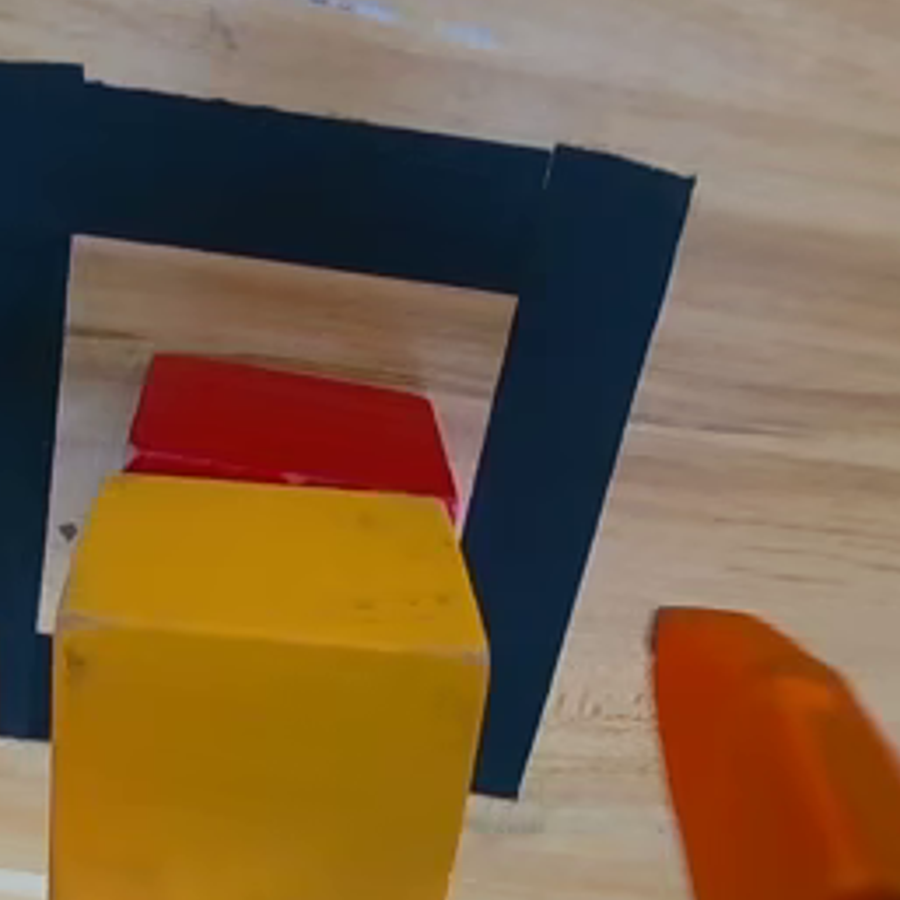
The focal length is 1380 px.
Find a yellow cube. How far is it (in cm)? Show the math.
Pixel: (271, 649)
Opposite edges: (55, 708), (474, 736)
Size in the image = sqrt((474 - 55)**2 + (736 - 708)**2) = 420 px
Actual size ~ 3.9 cm
Distance = focal length * actual size / size in the image = 1380 * 3.9 / 420 = 12.8 cm
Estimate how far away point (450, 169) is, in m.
0.184
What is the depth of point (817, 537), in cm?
20.8
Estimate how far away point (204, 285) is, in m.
0.191
